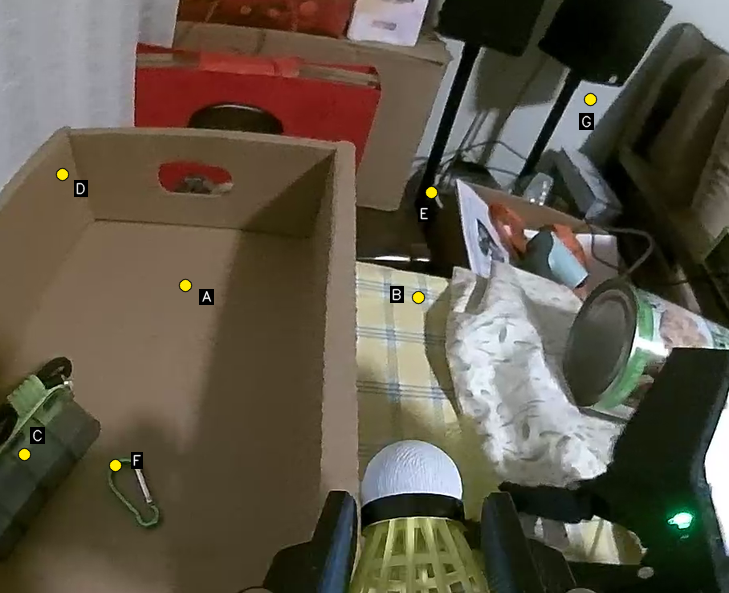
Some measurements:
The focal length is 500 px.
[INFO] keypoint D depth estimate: 12.6 inches.
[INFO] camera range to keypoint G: 40.1 inches.
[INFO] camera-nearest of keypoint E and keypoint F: Keypoint F.
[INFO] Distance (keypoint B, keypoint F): 10.0 inches.
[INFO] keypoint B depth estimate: 15.4 inches.
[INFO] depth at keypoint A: 13.6 inches.
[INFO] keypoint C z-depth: 8.4 inches.
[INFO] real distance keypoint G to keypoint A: 41.1 inches.
